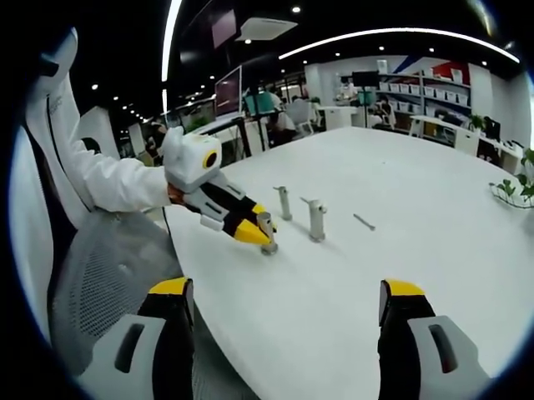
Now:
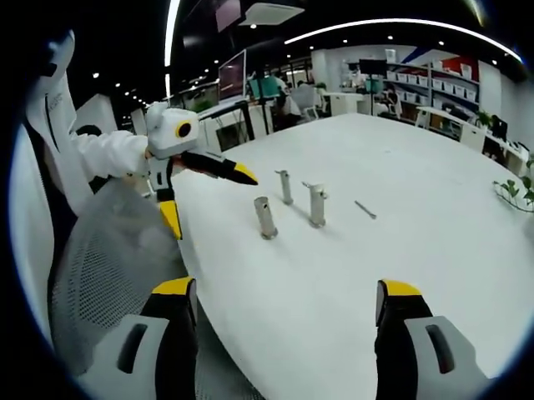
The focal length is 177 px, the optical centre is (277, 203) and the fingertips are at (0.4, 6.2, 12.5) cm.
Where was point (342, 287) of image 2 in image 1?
[343, 298]
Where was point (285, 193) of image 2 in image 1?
[284, 209]
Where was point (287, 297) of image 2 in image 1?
[289, 310]
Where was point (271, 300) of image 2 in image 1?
[273, 314]
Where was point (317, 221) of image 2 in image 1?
[317, 235]
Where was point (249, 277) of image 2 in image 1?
[250, 292]
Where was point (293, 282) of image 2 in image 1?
[294, 296]
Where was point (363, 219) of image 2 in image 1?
[361, 231]
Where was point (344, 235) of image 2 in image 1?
[343, 248]
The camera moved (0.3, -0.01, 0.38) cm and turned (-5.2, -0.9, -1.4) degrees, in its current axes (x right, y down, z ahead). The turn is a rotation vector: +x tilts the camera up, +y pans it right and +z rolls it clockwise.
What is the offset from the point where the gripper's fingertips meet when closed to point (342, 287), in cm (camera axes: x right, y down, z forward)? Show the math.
Match in image 1: (343, 298)
Lens distortion: too large to triangulate
Depth ≈ 18.0 cm
Right of the camera ≈ 7.5 cm
Down from the camera ≈ 9.7 cm
Offset = (right, down, depth) - fingertips = (7.5, 9.7, 18.0) - (0.4, 6.2, 12.5) = (7.1, 3.5, 5.5) cm
Would the fingertips close on that exact spot? no
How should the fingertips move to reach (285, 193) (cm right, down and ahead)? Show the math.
Match in image 1: (284, 209)
Lens distortion: small
Corrected for the turn = (284, 209) rotated by (5.2, 0.9, 1.4) degrees = (287, 193)
Disparity in x = 287 - 285 = 2 px, too small to triangulate
Depth ≈ 30.8 cm
Right of the camera = (x - centre x) × depth / focal length = (285 - 277) × 30.8 / 177 = 1.4 cm
Down from the camera = (y - centre y) × depth / focal length = (193 - 203) × 30.8 / 177 = -1.7 cm
Offset = (right, down, depth) - fingertips = (1.4, -1.7, 30.8) - (0.4, 6.2, 12.5) = (1.0, -7.9, 18.3) cm
Would the fingertips close on that exact spot? no
